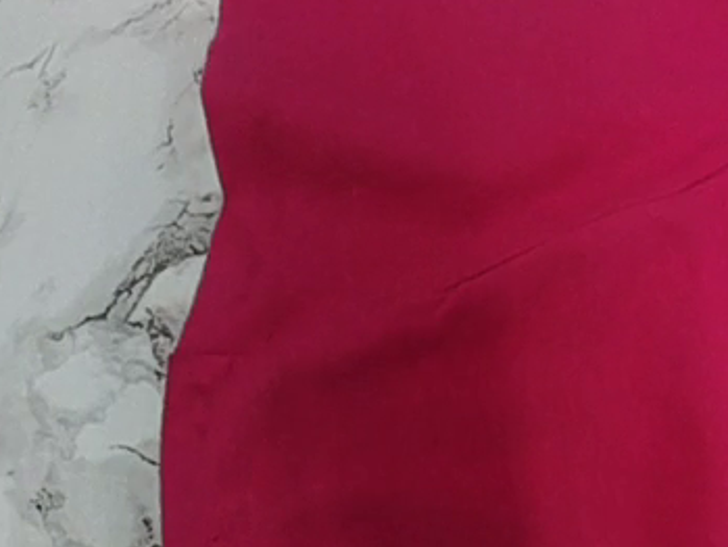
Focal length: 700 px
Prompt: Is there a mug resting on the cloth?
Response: No, there is no mug on the cloth.

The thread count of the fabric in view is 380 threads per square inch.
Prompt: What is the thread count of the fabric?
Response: 380 threads per square inch

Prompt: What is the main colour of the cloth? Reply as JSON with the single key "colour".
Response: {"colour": "magenta"}

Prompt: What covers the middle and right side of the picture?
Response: A piece of fabric

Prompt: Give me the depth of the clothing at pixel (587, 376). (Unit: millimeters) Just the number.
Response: 130

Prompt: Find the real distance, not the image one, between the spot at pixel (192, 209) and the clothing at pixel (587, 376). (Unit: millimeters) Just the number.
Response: 102

